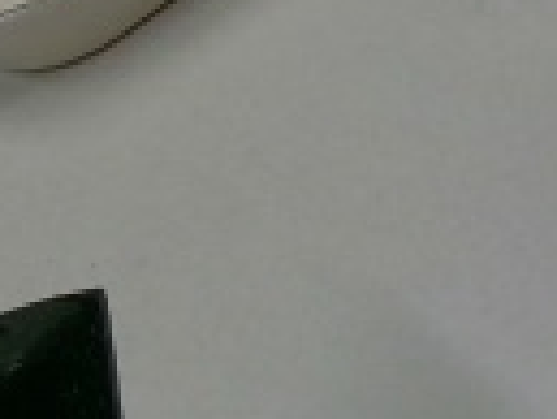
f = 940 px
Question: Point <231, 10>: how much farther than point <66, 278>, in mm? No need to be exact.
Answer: That's about 32 mm.

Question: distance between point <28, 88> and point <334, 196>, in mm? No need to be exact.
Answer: Approximately 81 mm.

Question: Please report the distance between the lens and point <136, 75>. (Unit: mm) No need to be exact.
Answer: Looks like 197 mm.

